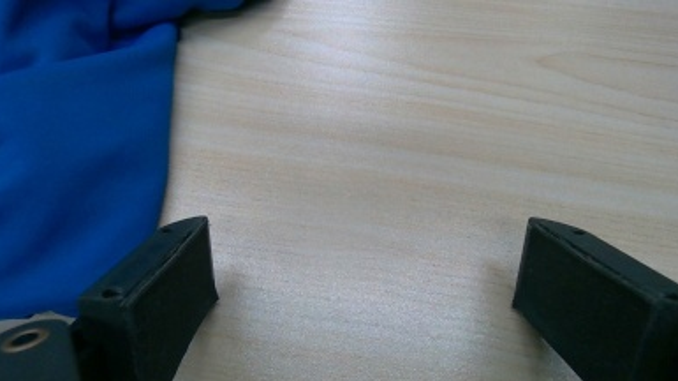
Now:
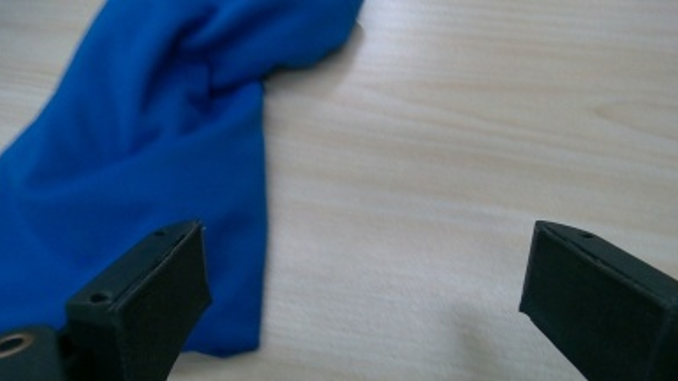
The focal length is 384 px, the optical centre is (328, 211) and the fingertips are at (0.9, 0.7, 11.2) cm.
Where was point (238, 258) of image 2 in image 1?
[121, 204]
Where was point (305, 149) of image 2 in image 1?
[220, 95]
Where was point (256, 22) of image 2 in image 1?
out of view
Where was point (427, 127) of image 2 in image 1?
[358, 75]
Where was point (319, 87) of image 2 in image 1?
[242, 34]
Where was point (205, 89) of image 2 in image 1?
[103, 21]
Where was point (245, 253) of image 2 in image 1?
[131, 199]
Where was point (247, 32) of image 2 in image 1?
out of view
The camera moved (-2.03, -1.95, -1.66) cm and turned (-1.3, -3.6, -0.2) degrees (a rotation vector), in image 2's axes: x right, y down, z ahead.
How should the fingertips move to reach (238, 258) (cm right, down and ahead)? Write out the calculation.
Match in image 1: (121, 204)
Lens distortion: small
Without the rotation = (121, 204) rotated by (1.3, 3.6, 0.2) degrees = (151, 195)
Shift in x = 151 − 238 = -87 px
Pixels from centre = 151 − 328 = -177 px
Depth = (focal length × move right − pixels from centre × move ahead) / shift = (384 × (-2.03) − (-177) × (-1.66)) / (-87) = (-779.52 − 293.82) / (-87) = -1073.34 / (-87) = 12.3 cm
Right of the camera = (x − centre x) × depth / focal length = (238 − 328) × 12.3 / 384 = -2.9 cm
Down from the camera = (y − centre y) × depth / focal length = (258 − 211) × 12.3 / 384 = 1.5 cm
Offset = (right, down, depth) − fingertips = (-2.9, 1.5, 12.3) − (0.9, 0.7, 11.2) = (-3.8, 0.8, 1.1) cm
If I closed now, would that point be between the fingertips? maybe
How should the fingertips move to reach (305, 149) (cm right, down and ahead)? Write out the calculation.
Match in image 1: (220, 95)
Lens distortion: small
Without the rotation = (220, 95) rotated by (1.3, 3.6, 0.2) degrees = (245, 87)
Shift in y = 87 − 149 = -62 px
Pixels from centre = 87 − 211 = -124 px
Depth = (focal length × move down − pixels from centre × move ahead) / shift = (384 × (-1.95) − (-124) × (-1.66)) / (-62) = (-748.8 − 205.84) / (-62) = -954.64 / (-62) = 15.4 cm
Right of the camera = (x − centre x) × depth / focal length = (305 − 328) × 15.4 / 384 = -0.9 cm
Down from the camera = (y − centre y) × depth / focal length = (149 − 211) × 15.4 / 384 = -2.5 cm
Offset = (right, down, depth) − fingertips = (-0.9, -2.5, 15.4) − (0.9, 0.7, 11.2) = (-1.8, -3.2, 4.2) cm
If I closed now, would that point be between the fingertips? no
